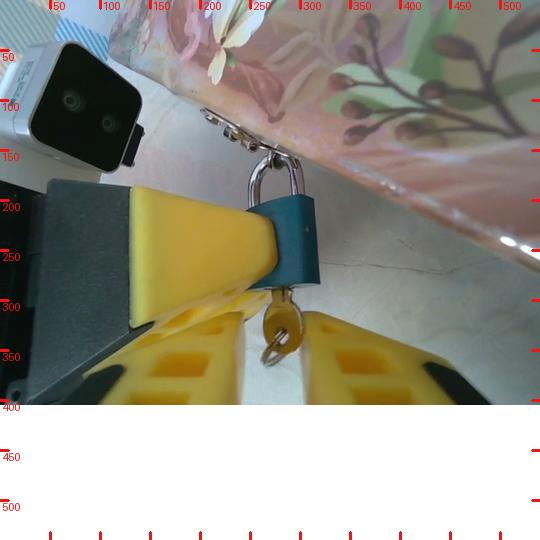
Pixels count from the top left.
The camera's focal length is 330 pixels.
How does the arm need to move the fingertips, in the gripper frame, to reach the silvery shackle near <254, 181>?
1 cm left, 3 cm up, 3 cm forward
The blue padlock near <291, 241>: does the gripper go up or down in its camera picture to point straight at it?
Up
